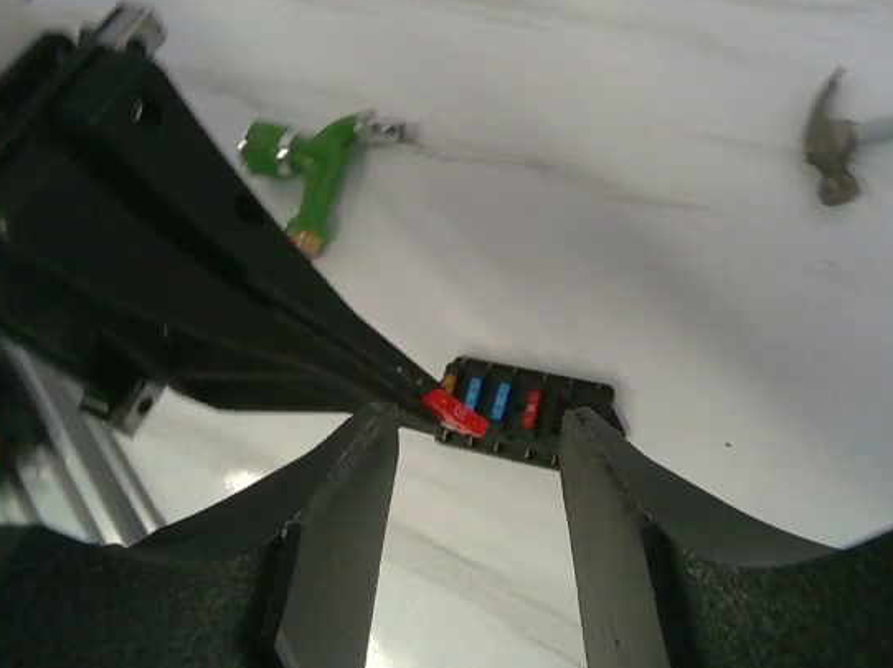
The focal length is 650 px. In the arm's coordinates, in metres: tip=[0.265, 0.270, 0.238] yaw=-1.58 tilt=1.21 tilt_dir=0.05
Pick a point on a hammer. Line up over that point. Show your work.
Hammer: pixel (832, 139)
Going straight down, the gripper lands at: (553, 500)
Gap right in the image ≈ 0.168 m
Gap up in the image ≈ 0.193 m
Image right, in the arm's axes = (cos(yaw), sin(yaw)) = (cos(-1.58), sin(-1.58)) = (-0.009, -1.000)
Image up, in the arm's axes = (-sin(yaw), cos(yaw)) = (1.000, -0.009)
Move = gap right · image right + gap up · image up = 0.168 · (-0.009, -1.000) + 0.193 · (1.000, -0.009) = (0.191, -0.170) m
New position = tip + move = (0.265, 0.270) + (0.191, -0.170) = (0.456, 0.100) m
Distance to move = √(0.191² + (-0.170)²) = 0.256 m
Lined up already (within 0.02 m)? 0.256 ≥ 0.02, so no
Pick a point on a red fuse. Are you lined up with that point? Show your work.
Red fuse: pixel (530, 414)
Going straight down, the gripper lands at: (553, 500)
Gap right in the image ≈ -0.006 m
Gap up in the image ≈ 0.040 m
Image right, in the arm's axes = (cos(yaw), sin(yaw)) = (cos(-1.58), sin(-1.58)) = (-0.009, -1.000)
Image up, in the arm's axes = (-sin(yaw), cos(yaw)) = (1.000, -0.009)
Move = gap right · image right + gap up · image up = -0.006 · (-0.009, -1.000) + 0.040 · (1.000, -0.009) = (0.040, 0.006) m
New position = tip + move = (0.265, 0.270) + (0.040, 0.006) = (0.305, 0.276) m
Distance to move = √(0.040² + 0.006²) = 0.040 m
Lined up (within 0.02 m)? 0.040 ≥ 0.02, so no
